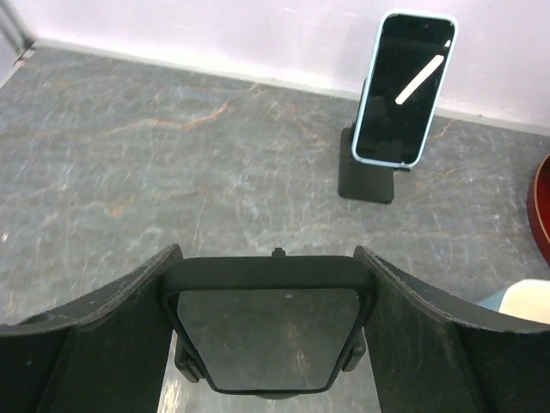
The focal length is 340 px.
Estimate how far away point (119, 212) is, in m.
0.411
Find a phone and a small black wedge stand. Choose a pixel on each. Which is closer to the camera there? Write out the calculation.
Phone: at (415, 42), depth ≈ 32.3 cm
Small black wedge stand: at (362, 181), depth ≈ 43.4 cm
Depths: 32.3 < 43.4
Answer: phone
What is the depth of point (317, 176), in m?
0.445
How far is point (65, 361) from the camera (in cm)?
6.3
